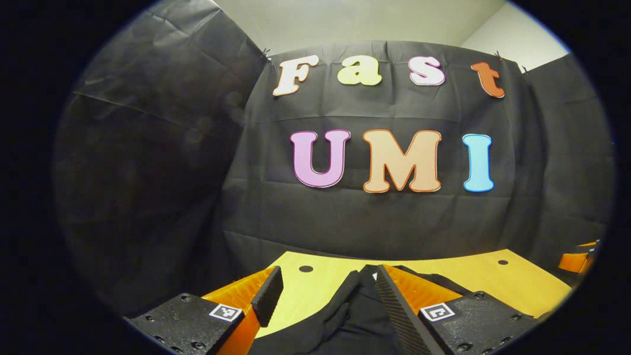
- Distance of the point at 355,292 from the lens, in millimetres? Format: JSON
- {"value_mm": 416}
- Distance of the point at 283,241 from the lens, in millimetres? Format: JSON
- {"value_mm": 861}
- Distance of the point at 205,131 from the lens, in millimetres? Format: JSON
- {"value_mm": 746}
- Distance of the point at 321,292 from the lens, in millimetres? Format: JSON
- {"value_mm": 438}
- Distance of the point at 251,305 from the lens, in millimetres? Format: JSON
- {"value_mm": 78}
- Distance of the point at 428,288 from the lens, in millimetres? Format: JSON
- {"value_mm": 82}
